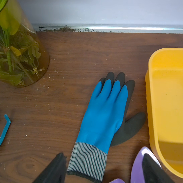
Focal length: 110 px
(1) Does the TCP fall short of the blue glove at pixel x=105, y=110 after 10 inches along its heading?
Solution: No.
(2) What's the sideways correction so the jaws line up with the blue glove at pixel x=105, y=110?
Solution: Roughly 0.010 meters to the right for the blue glove at pixel x=105, y=110.
